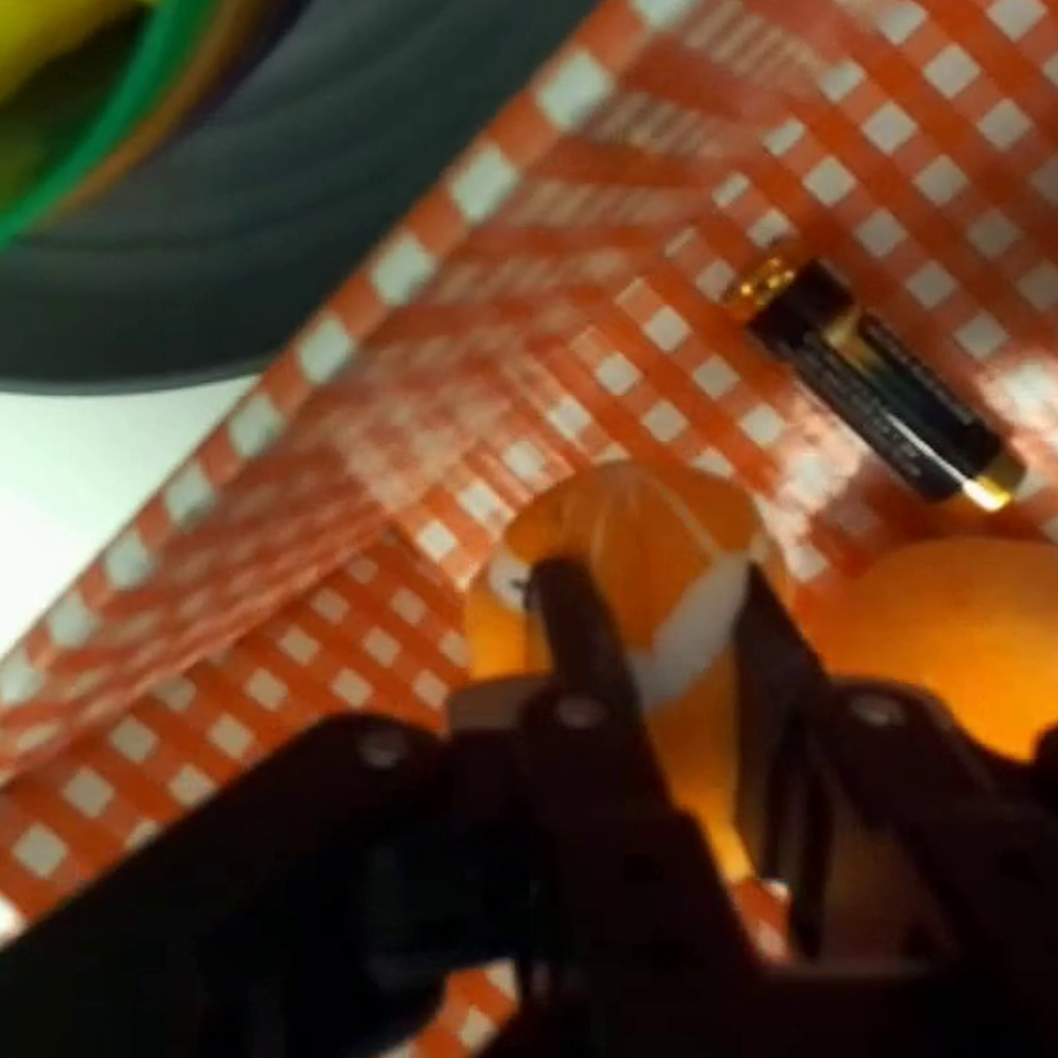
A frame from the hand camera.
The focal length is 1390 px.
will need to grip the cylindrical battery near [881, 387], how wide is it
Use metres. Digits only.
0.014
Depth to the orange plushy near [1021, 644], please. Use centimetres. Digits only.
17.6
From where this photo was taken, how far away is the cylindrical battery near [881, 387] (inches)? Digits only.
7.8
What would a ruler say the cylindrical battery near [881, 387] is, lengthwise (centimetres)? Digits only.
5.0
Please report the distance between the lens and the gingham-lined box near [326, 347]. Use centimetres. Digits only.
11.8
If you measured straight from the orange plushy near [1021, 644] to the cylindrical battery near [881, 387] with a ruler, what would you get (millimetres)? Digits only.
41
